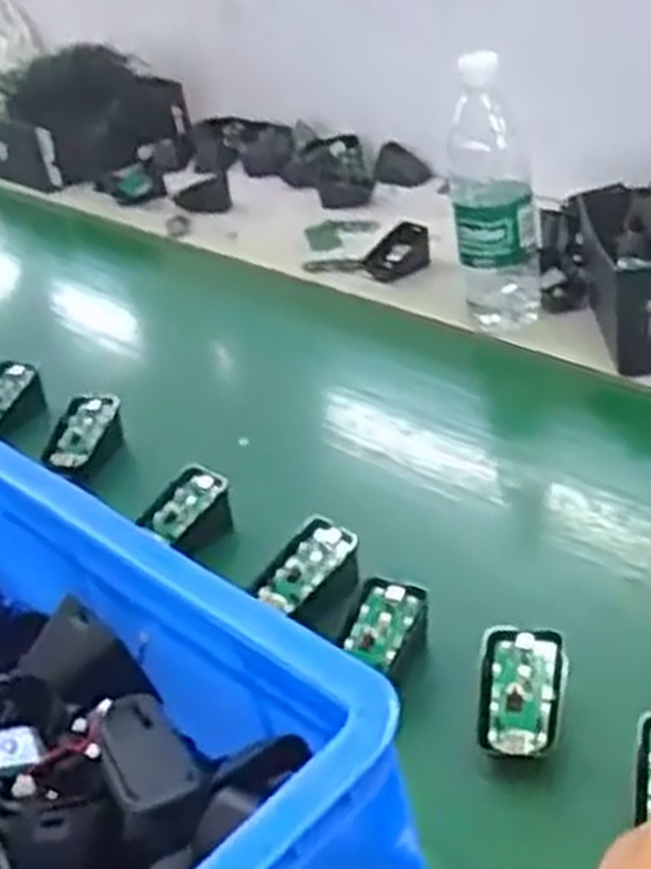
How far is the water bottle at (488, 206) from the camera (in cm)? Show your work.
Edge pixels: (468, 52), (513, 329)
Physical size ≈ 23.4 cm
Apparent size = √((513 - 468)² + (329 - 52)²) = 281 px
Focal length ≈ 1050 px
Depth = focal length × physical size / apparent size = 1050 × 23.4 / 281 = 87.4 cm
